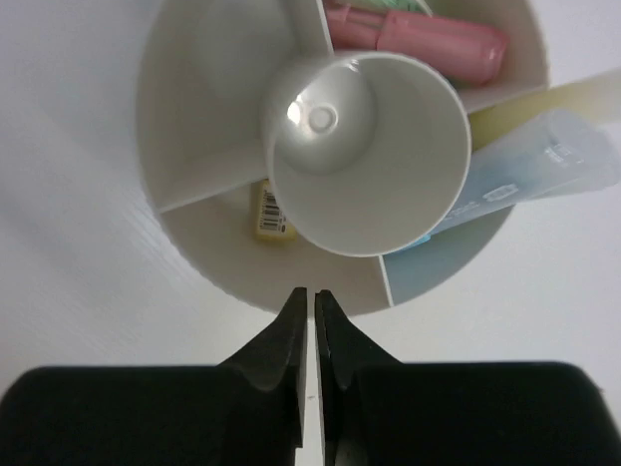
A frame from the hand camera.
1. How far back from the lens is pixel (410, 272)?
About 17.7 cm.
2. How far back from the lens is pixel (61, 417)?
About 3.1 cm.
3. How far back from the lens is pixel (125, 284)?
About 25.0 cm.
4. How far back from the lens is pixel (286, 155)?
About 20.5 cm.
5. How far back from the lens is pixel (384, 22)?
About 15.3 cm.
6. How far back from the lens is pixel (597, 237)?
About 29.1 cm.
